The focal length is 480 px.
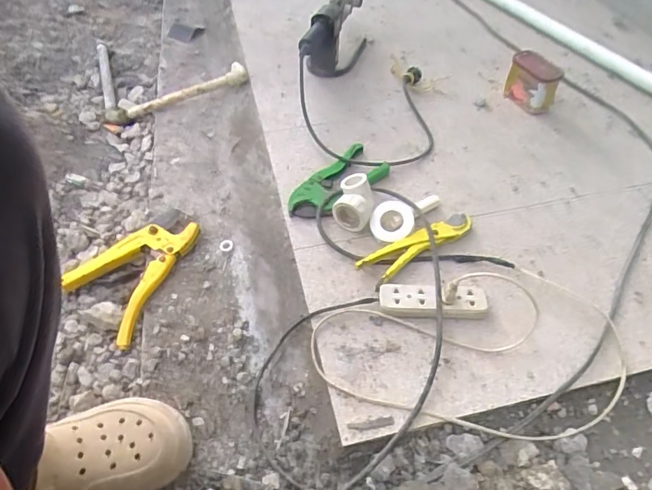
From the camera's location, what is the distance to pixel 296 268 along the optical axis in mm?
725

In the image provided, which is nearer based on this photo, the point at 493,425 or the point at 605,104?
the point at 493,425

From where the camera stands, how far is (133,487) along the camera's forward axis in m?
0.521

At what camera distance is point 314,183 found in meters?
0.807

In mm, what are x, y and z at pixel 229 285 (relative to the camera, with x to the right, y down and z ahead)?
(-149, 62, 744)

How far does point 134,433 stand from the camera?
54.5cm

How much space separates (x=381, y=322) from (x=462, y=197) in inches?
10.93

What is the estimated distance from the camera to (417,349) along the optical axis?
63.1cm

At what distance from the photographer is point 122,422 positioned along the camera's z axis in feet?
1.823

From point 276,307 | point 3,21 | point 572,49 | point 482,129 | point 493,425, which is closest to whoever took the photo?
point 493,425

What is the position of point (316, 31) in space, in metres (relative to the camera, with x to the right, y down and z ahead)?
(-0.017, -0.391, 0.881)

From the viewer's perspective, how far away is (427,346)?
0.632 metres

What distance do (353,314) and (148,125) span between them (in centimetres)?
64.1

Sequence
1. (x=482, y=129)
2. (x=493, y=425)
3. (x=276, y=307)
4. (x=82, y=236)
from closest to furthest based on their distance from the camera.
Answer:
(x=493, y=425)
(x=276, y=307)
(x=82, y=236)
(x=482, y=129)

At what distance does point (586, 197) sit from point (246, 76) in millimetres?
702

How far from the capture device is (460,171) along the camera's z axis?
0.835m

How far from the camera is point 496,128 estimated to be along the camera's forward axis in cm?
90.2

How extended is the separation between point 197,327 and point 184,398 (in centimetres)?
10.2

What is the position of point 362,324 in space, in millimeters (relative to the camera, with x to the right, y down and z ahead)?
(49, 108, 655)

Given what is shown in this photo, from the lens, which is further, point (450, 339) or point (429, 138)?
point (429, 138)

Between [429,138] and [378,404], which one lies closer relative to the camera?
[378,404]

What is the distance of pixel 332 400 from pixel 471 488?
18.0cm

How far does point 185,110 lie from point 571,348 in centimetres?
82.5
